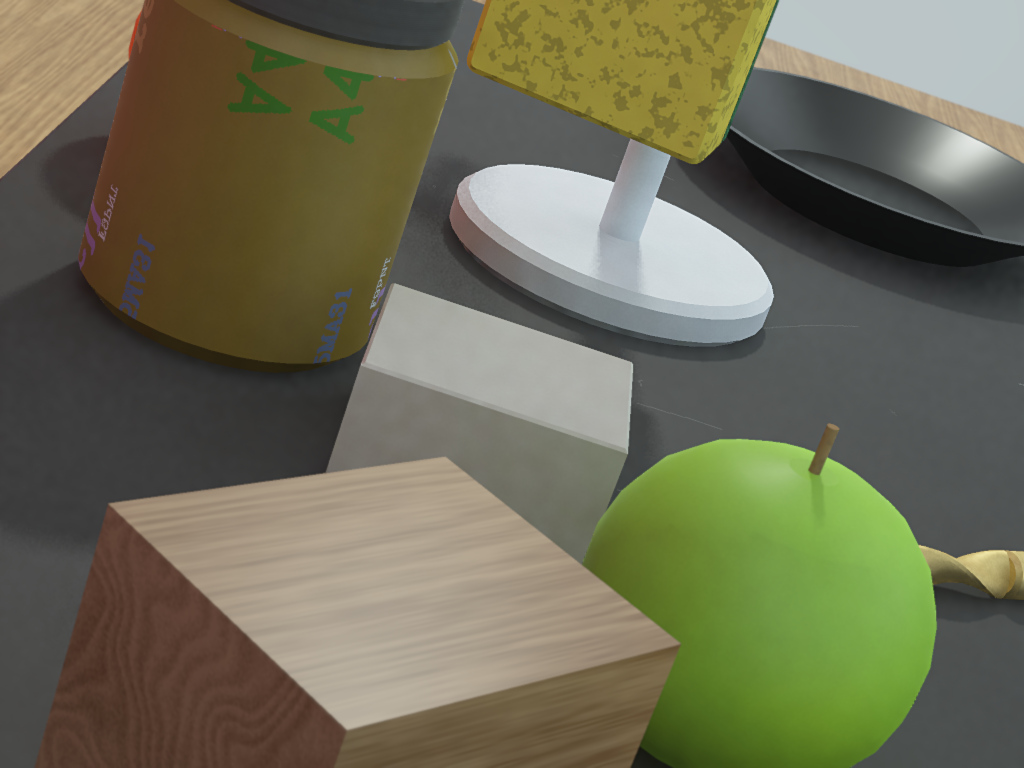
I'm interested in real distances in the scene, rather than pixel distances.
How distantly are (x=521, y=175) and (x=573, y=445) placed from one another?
0.761 ft

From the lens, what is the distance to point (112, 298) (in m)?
0.531

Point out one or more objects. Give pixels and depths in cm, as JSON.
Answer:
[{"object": "plate", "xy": [880, 170], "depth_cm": 89.6}]

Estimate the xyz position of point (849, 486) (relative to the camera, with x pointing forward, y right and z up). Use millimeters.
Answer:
(419, 66, -20)

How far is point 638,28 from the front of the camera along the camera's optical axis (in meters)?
0.583

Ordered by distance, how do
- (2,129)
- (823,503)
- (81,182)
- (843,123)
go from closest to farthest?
(823,503)
(81,182)
(843,123)
(2,129)

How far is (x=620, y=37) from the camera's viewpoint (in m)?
0.585

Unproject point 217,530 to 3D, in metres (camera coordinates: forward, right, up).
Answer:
(0.349, -0.048, -0.024)

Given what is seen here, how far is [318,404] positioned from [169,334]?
4.0 cm

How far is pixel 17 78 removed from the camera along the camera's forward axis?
10.531ft

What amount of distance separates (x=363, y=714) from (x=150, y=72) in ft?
0.797

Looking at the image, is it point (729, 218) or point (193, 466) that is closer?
point (193, 466)

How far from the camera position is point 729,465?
41.6 cm

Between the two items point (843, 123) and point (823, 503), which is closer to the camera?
point (823, 503)

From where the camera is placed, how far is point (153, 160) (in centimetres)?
51.5

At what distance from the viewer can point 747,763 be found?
0.407 metres

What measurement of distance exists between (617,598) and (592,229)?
12.43 inches

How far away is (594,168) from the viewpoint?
78.4cm
